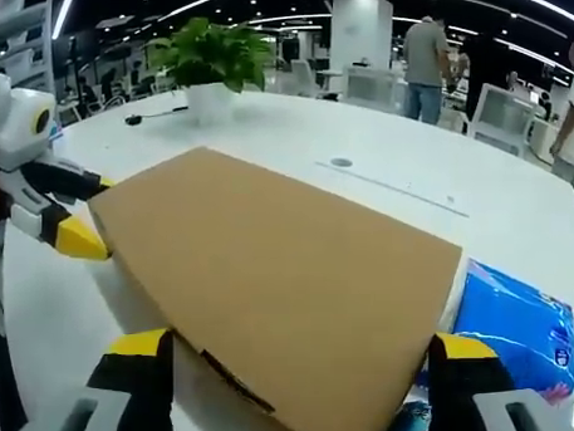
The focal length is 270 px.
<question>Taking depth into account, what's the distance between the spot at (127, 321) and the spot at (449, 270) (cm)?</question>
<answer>~26.3 centimetres</answer>
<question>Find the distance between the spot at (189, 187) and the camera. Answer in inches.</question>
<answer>~8.3 inches</answer>
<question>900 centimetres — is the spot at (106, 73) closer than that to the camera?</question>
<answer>yes</answer>
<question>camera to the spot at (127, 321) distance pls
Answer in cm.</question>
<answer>~20.2 centimetres</answer>
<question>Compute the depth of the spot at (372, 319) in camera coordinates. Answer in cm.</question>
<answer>~10.6 centimetres</answer>
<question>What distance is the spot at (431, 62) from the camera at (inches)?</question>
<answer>~75.6 inches</answer>
